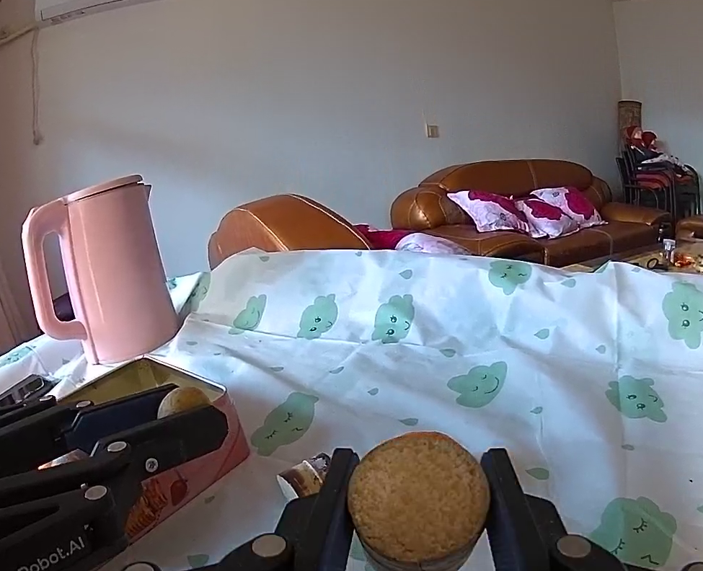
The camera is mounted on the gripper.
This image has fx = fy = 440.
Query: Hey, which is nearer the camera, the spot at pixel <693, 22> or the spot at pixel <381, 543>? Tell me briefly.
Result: The spot at pixel <381, 543> is nearer.
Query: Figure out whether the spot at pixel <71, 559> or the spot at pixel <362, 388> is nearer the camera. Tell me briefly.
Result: The nearer one is the spot at pixel <71, 559>.
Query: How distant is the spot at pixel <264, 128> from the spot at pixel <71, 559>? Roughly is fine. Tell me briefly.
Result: Best guess: 265 cm.
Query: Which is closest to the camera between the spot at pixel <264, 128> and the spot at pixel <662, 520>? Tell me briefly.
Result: The spot at pixel <662, 520> is closer.
